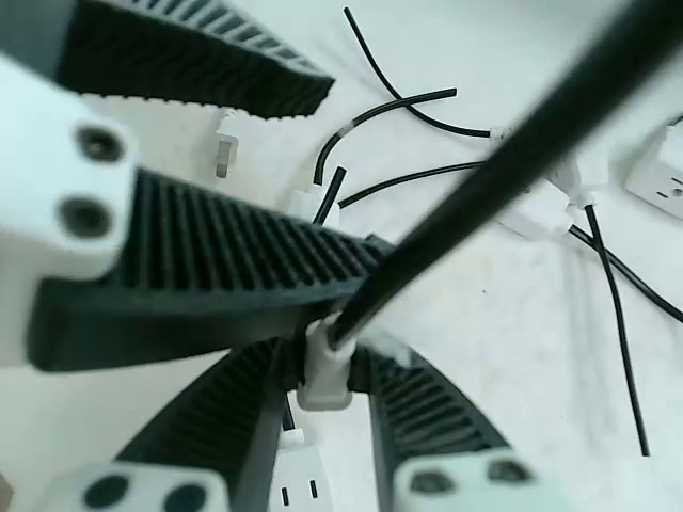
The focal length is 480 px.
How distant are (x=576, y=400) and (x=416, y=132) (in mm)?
172

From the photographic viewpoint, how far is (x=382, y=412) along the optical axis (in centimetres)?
9.3

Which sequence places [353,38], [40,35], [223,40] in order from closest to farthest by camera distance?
[40,35] < [223,40] < [353,38]

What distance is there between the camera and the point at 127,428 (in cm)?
21.7

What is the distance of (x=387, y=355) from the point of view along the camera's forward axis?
0.110 m

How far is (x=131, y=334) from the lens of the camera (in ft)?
0.198

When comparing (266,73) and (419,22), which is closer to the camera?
(266,73)

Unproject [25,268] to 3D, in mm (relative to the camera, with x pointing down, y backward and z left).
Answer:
(1, -49, 33)

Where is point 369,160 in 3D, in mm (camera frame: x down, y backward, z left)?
(-56, -281, -11)

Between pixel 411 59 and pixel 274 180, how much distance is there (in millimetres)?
127

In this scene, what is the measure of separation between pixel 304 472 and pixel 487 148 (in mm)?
207

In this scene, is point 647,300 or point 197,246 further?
point 647,300

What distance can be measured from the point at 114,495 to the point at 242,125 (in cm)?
24.2

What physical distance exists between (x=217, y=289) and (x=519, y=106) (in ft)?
0.954

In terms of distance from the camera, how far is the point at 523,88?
314mm

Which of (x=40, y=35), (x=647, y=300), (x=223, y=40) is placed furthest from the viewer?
(x=647, y=300)

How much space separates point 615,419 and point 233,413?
217 mm

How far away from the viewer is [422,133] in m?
0.293

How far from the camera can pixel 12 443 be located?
0.209m

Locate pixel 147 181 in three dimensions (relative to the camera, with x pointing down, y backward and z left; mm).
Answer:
(-11, -72, 30)

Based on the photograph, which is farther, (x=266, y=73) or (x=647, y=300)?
(x=647, y=300)

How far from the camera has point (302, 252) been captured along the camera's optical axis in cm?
8.4

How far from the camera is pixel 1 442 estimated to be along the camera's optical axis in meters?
0.209
